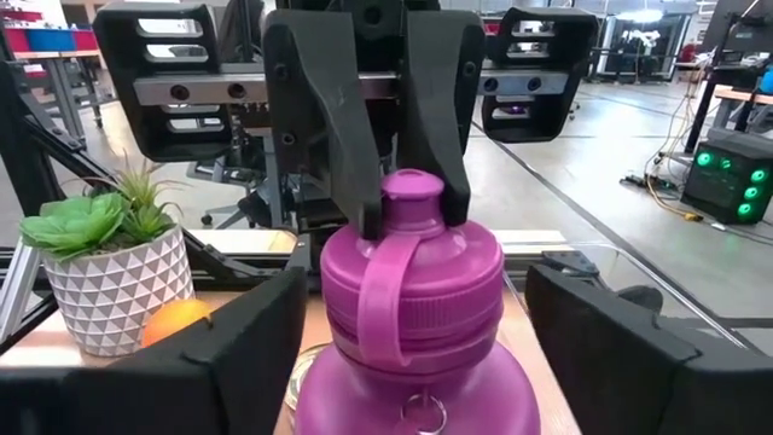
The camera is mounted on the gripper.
Input: In a horizontally flipped copy of this photo, which side of the green plant near column 79, row 221 would the purple bottle near column 417, row 375 be on: left or right?
Output: left
Input: In a depth map from this camera where larger values mean farther, would the purple bottle near column 417, row 375 have a larger value than the green plant near column 79, row 221?
Output: no
Input: Scanning the photo from its right edge to its left, does the centre come before or after the orange fruit near column 184, row 312?
Output: before
Input: If the green plant near column 79, row 221 were moved to the opposite side of the gripper, would it then be to the left of the gripper from the camera's view?
Output: no
Input: Would `dist(the green plant near column 79, row 221) > dist(the purple bottle near column 417, row 375)` evaluate to true, with dist measured from the camera?
Output: yes
Input: If someone looked at this image through the back of the sheet, on which side of the purple bottle near column 417, row 375 would they see the orange fruit near column 184, row 312, right or left?
Output: right
